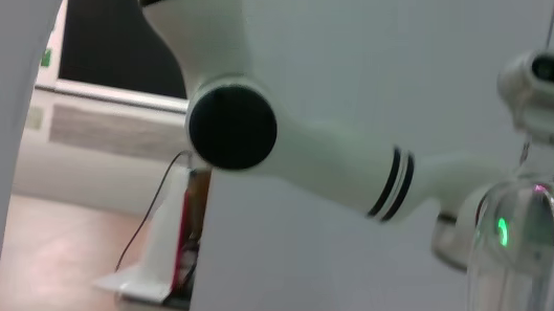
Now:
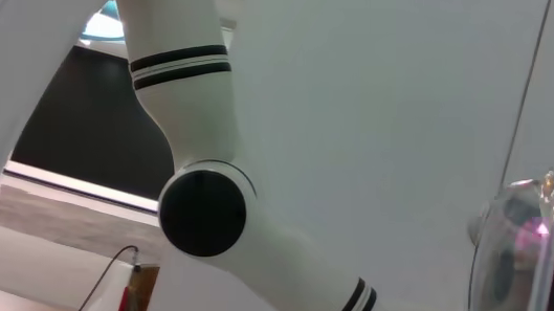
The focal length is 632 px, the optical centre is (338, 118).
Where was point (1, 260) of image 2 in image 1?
[66, 175]
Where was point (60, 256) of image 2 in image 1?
[120, 166]
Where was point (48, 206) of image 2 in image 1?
[101, 120]
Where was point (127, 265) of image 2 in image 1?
[183, 170]
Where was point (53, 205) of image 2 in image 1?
[106, 119]
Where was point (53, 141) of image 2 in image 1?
[94, 57]
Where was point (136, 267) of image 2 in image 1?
[192, 172]
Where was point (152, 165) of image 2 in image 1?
hidden
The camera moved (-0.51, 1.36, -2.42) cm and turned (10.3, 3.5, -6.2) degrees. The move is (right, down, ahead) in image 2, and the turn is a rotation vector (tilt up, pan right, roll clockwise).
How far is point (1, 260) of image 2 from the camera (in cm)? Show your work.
In image 1: (66, 175)
Lens distortion: small
With the camera's turn undone = (66, 175) rotated by (-10.3, -3.5, 6.2) degrees = (-1, 262)
Parallax in x = -1 − 1 = -2 px, too small to triangulate
Depth ≈ 346.1 cm
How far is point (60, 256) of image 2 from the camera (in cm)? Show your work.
In image 1: (120, 166)
Lens distortion: small
With the camera's turn undone = (120, 166) rotated by (-10.3, -3.5, 6.2) degrees = (59, 258)
Parallax in y = 258 − 256 = 2 px, too small to triangulate
Depth ≈ 372.0 cm
